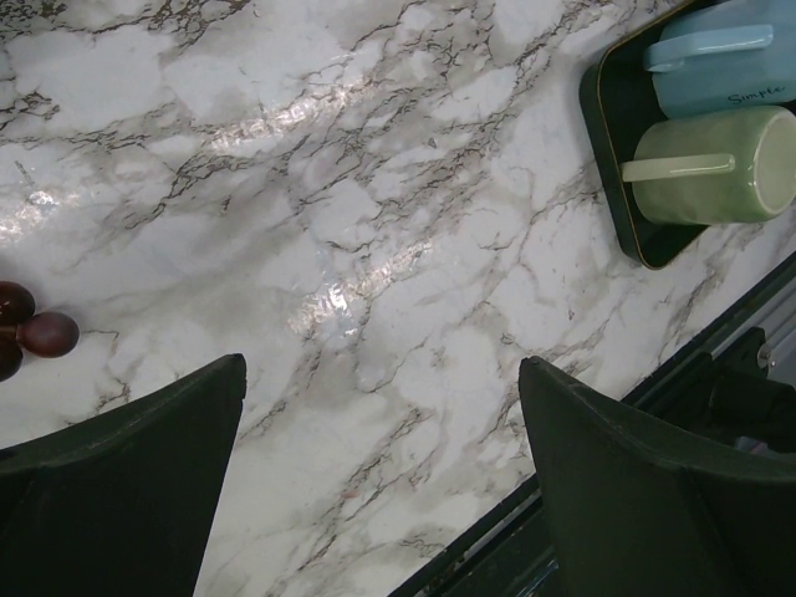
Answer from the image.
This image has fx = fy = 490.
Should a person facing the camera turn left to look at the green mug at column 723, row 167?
Yes
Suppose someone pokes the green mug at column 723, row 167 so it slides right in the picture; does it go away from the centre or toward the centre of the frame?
Away from the centre
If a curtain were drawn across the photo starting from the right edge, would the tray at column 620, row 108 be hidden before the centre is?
Yes
